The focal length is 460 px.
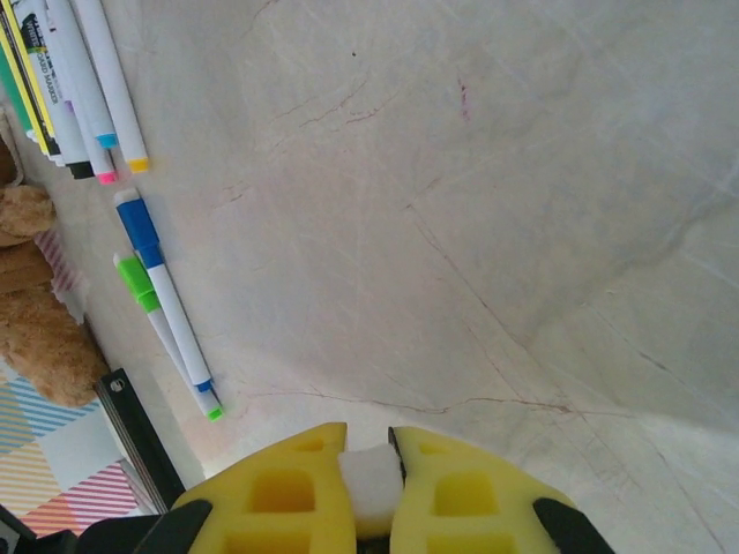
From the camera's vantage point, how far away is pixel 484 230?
0.098 m

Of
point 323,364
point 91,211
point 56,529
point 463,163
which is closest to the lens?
point 463,163

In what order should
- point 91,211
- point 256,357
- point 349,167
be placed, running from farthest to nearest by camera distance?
point 91,211
point 256,357
point 349,167

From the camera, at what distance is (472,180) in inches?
3.77

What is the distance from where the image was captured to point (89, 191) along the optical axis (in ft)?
0.954

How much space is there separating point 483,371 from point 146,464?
390mm

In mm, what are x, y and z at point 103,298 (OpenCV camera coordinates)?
(-212, 16, 367)

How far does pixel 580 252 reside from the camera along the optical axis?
85mm

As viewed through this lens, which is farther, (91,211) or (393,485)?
(91,211)

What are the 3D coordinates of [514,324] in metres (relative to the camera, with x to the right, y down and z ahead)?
(0.034, 0.010, 0.101)

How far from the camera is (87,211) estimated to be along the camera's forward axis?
0.310 meters

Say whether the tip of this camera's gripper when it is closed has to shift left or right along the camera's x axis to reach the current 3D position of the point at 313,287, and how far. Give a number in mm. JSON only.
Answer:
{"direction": "left", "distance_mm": 18}

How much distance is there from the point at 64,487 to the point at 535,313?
2.421 feet

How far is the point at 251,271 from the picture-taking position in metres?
0.177

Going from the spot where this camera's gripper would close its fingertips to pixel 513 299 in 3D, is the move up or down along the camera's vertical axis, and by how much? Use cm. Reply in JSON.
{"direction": "up", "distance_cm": 3.0}

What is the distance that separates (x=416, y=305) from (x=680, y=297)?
2.35 inches

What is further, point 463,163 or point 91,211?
point 91,211

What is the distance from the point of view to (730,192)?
0.067 metres

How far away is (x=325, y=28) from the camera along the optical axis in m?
0.109

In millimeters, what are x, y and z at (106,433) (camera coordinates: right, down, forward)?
(-370, 223, 646)

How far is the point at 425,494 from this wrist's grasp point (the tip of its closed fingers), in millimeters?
28

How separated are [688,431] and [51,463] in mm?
738

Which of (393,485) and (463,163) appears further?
(463,163)

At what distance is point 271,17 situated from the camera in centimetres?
12.0

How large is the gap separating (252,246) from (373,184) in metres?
0.070

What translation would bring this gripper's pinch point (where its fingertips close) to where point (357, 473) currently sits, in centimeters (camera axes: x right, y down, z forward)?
(-0.3, -0.5, -2.3)

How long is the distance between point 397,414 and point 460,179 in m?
0.080
